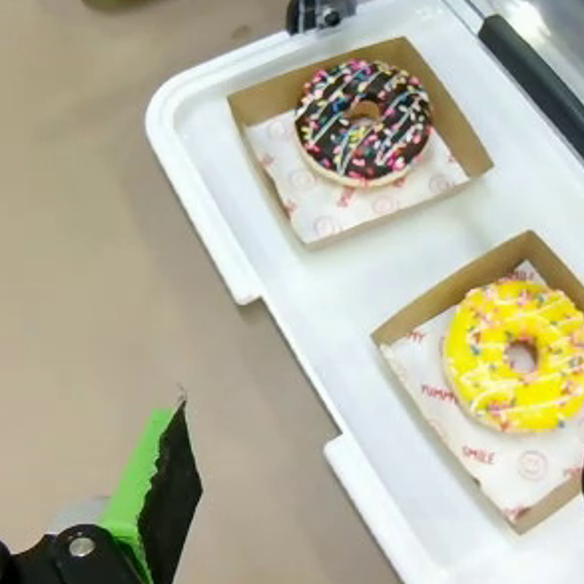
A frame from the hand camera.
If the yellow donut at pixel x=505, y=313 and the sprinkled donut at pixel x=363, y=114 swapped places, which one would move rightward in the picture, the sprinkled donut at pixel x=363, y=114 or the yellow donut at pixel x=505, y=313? the sprinkled donut
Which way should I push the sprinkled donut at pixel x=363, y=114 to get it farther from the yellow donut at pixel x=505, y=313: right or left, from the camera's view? left
